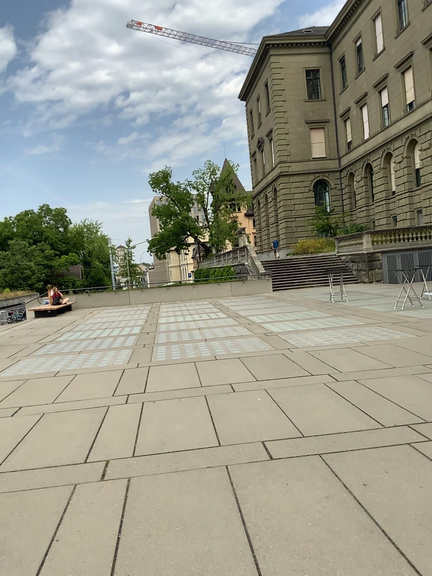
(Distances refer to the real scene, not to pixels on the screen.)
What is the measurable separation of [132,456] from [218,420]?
105 centimetres

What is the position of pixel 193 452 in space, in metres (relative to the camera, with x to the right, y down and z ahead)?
(-0.20, 1.39, 4.01)

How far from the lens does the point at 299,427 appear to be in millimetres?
4367

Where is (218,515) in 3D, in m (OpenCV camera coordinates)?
(0.01, 1.42, 2.97)

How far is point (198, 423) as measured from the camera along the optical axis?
4.76 m

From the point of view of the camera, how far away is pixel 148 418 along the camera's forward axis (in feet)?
16.4

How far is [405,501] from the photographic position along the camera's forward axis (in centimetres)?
296

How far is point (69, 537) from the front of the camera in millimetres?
2844

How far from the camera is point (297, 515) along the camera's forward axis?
114 inches

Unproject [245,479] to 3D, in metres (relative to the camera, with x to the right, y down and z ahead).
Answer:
(0.20, 1.38, 3.44)

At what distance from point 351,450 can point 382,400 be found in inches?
47.4

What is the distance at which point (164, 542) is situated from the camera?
2727 millimetres

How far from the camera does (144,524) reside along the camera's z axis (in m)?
2.93

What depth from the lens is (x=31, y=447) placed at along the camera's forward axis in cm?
437
